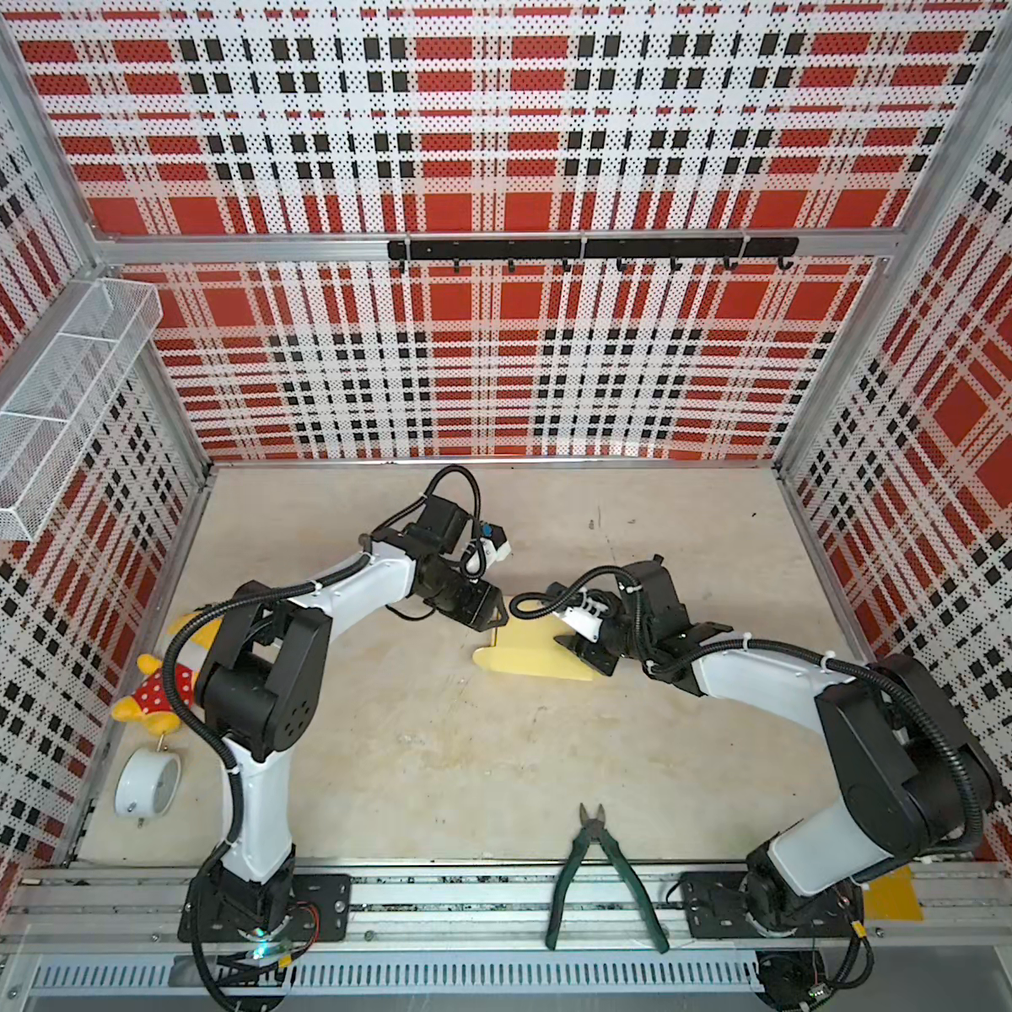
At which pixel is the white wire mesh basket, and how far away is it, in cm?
(56, 406), 78.1 cm
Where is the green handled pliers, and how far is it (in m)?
(592, 828), 0.803 m
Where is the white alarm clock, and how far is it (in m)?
(148, 783), 0.778 m
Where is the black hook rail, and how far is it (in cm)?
(401, 253), 89.5 cm
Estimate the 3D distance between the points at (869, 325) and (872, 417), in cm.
14.7
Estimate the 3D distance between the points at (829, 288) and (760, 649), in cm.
69.4
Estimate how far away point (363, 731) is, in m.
0.899
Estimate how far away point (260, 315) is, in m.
1.022
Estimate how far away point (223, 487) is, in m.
1.214
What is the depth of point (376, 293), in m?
0.995
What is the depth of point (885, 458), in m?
0.985
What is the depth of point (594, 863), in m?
0.786
